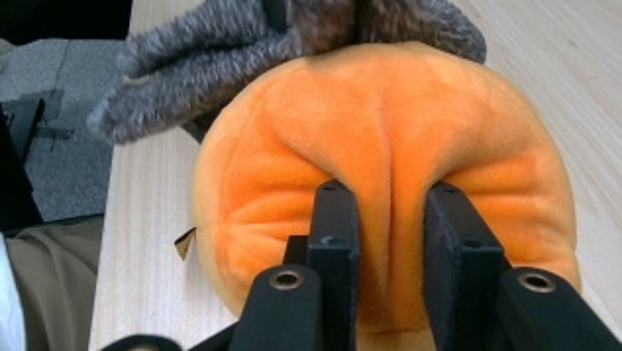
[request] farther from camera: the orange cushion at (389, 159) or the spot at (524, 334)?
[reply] orange cushion at (389, 159)
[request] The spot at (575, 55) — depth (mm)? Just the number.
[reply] 316
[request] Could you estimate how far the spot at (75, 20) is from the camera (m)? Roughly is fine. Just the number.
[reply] 1.18
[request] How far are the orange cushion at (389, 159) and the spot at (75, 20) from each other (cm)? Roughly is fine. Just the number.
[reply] 132
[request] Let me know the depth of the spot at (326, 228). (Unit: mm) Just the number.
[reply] 78
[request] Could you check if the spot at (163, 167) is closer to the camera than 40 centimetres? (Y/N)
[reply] Y
